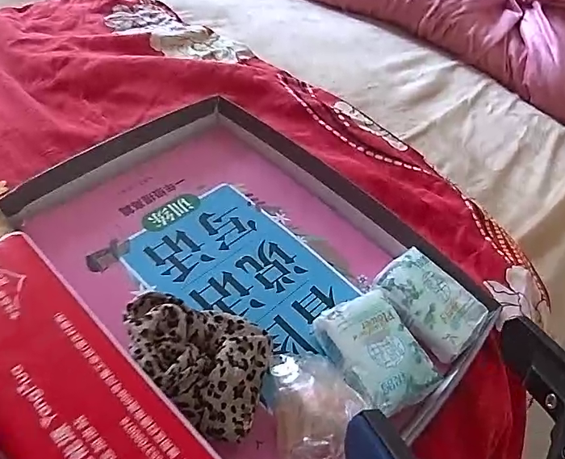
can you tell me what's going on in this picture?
a shallow box holding a pink and blue book with chinese writing, a spotted cloth and some small wrapped packets sits on red floral bedding, with a gripper poking in at the lower right.
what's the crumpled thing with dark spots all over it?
it's a bunched-up piece of leopard-print cloth.
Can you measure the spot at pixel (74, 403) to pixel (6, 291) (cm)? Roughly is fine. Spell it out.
Seven centimetres.
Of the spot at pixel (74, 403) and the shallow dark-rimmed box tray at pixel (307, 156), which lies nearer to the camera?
The spot at pixel (74, 403).
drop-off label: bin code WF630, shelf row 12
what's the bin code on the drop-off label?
the bin code is WF630.
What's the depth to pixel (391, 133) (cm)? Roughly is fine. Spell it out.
Fifty-one centimetres.
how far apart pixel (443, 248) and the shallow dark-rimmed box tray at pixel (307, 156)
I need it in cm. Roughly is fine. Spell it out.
Fourteen centimetres.
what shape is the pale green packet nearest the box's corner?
it's roughly rectangular, like a small flat block.
